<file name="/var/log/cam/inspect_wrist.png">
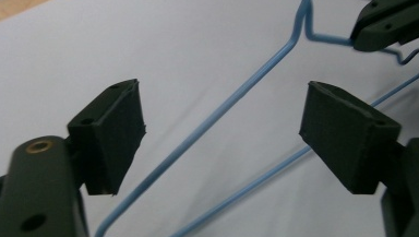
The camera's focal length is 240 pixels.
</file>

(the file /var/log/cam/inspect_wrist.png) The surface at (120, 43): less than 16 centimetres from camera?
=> nope
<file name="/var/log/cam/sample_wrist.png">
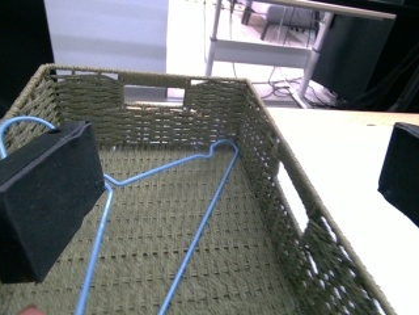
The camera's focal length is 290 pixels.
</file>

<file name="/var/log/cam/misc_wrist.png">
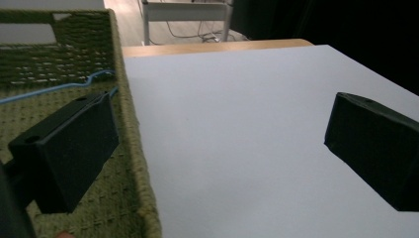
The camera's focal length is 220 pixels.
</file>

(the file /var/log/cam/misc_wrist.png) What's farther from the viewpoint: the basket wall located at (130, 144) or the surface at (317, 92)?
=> the surface at (317, 92)
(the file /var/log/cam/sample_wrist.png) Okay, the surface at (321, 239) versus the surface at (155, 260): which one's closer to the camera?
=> the surface at (321, 239)
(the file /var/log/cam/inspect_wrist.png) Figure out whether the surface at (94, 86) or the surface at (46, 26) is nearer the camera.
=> the surface at (94, 86)
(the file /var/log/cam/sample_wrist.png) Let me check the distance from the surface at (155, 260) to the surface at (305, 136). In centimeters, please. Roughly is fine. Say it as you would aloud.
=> thirty-six centimetres
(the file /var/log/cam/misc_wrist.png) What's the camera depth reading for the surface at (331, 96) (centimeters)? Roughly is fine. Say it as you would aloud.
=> forty-five centimetres
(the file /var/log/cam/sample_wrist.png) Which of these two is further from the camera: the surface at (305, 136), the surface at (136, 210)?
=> the surface at (305, 136)
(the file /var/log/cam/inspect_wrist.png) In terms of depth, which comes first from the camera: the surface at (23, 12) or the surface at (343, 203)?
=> the surface at (343, 203)
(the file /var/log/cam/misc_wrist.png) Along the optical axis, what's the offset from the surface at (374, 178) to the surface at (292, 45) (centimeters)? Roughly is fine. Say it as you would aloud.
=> sixty-three centimetres
